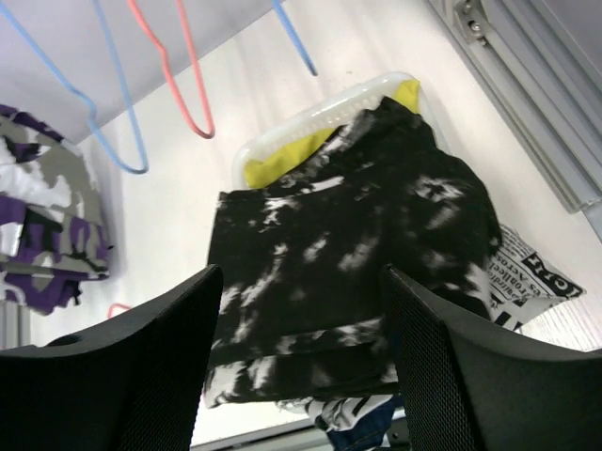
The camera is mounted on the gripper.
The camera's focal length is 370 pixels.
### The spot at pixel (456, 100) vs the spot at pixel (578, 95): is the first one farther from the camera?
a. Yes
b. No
a. Yes

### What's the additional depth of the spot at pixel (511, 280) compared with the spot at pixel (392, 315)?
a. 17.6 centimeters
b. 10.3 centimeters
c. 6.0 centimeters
a. 17.6 centimeters

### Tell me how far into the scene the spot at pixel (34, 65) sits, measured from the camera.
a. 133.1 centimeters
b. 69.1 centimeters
b. 69.1 centimeters

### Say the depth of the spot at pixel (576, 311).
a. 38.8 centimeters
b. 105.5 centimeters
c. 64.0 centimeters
a. 38.8 centimeters

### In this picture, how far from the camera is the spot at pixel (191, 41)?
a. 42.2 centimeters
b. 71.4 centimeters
b. 71.4 centimeters

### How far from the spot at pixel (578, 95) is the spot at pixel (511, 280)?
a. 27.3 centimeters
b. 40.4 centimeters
a. 27.3 centimeters

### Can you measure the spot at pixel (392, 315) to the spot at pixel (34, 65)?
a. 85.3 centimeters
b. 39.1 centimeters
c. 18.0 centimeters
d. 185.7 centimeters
a. 85.3 centimeters

